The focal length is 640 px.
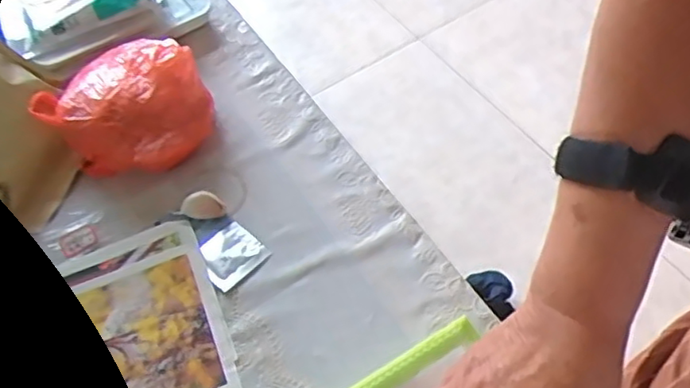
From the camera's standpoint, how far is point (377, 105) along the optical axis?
4.296ft

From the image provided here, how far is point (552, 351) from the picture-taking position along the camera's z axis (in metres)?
0.35

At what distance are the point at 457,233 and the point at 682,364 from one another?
1.551 ft

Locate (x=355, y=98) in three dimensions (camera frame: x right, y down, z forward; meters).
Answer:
(0.022, -0.199, 1.328)

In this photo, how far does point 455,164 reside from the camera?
122.4 cm

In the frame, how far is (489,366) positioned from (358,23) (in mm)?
1169

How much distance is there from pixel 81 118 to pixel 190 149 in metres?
0.09

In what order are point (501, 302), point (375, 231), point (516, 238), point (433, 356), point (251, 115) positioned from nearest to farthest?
1. point (433, 356)
2. point (375, 231)
3. point (251, 115)
4. point (501, 302)
5. point (516, 238)

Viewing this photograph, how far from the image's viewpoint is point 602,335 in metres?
0.34

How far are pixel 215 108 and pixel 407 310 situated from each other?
268 mm

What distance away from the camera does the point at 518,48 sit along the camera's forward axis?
1360mm

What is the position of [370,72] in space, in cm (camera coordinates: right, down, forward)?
(5.3, -25.6, 135.2)

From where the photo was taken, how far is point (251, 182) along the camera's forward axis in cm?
55.6

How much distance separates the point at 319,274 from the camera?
0.50 meters

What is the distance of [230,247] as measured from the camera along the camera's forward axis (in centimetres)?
51.8

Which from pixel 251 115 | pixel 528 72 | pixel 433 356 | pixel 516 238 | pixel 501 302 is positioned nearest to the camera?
pixel 433 356

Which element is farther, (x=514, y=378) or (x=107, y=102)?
(x=107, y=102)

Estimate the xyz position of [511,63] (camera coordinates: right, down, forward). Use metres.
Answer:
(0.350, -0.275, 1.345)

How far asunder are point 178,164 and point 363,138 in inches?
29.03

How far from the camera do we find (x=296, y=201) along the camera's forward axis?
0.54m

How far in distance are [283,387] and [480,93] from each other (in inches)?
38.56

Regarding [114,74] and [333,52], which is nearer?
[114,74]

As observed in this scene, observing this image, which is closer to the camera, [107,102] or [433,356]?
[433,356]
